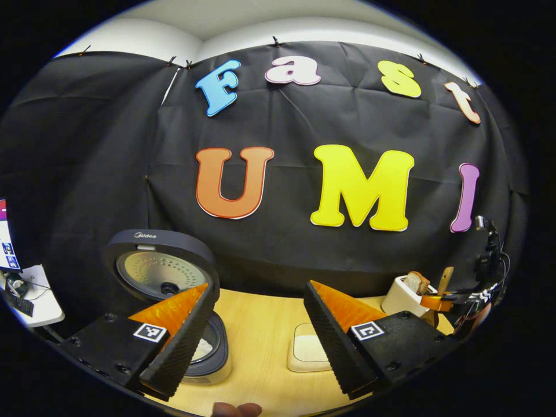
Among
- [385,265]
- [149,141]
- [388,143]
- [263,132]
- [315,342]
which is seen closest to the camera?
[315,342]

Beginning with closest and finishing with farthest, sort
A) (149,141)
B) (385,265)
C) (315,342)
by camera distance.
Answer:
(315,342), (385,265), (149,141)

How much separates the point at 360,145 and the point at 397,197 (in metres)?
0.213

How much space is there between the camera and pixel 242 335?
402mm

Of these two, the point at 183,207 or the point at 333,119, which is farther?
the point at 183,207

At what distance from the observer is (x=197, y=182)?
0.680 m

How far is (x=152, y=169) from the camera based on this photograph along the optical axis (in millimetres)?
704

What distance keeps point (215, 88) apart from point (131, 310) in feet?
4.409

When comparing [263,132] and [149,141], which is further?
[149,141]

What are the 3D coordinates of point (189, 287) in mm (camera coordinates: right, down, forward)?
(-179, 188, 316)

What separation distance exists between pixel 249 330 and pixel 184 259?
37.5cm

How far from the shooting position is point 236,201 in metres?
0.628

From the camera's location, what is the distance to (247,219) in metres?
0.614

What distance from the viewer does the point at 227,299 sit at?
0.579 metres

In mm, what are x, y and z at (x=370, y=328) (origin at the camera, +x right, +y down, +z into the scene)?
(48, 67, 64)

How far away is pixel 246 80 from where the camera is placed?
0.611 meters

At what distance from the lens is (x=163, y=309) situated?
0.276 ft

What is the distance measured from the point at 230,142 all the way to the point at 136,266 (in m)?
0.583

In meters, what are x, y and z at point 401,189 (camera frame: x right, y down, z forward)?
(0.382, -0.066, 0.473)

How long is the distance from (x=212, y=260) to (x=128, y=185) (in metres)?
0.701

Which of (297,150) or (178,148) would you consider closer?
(297,150)

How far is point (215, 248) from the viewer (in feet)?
2.055

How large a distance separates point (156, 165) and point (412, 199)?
41.23 inches
